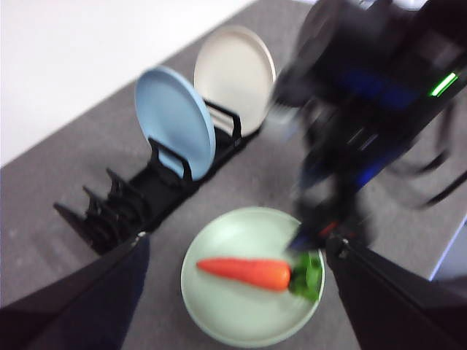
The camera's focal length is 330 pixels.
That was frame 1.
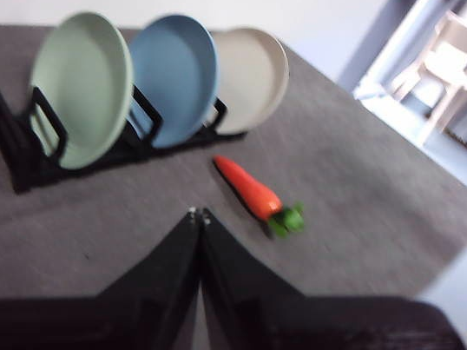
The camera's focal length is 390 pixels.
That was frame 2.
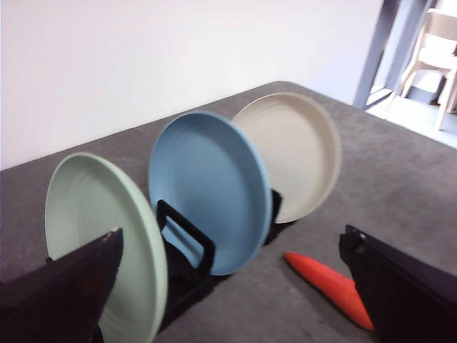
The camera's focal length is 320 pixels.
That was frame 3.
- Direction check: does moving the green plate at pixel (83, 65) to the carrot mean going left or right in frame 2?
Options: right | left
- right
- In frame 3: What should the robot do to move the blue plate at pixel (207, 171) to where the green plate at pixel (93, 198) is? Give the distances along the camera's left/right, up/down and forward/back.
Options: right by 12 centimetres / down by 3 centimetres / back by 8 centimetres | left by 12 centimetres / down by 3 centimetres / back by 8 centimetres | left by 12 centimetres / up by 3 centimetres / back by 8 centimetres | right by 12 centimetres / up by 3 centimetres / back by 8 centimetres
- left by 12 centimetres / down by 3 centimetres / back by 8 centimetres
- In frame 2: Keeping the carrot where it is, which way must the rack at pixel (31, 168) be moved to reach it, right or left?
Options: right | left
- right
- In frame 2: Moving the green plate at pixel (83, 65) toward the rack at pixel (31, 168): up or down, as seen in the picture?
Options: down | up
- down
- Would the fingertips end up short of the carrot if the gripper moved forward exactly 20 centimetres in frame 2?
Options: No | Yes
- Yes
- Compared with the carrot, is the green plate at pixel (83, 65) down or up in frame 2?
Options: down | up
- up
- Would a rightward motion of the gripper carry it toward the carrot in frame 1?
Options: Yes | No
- Yes
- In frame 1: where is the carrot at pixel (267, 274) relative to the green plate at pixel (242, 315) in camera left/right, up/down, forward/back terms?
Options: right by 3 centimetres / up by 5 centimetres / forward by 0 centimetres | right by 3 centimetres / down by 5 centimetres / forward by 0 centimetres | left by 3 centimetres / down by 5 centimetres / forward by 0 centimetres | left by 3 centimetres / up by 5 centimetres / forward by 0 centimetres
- right by 3 centimetres / up by 5 centimetres / forward by 0 centimetres
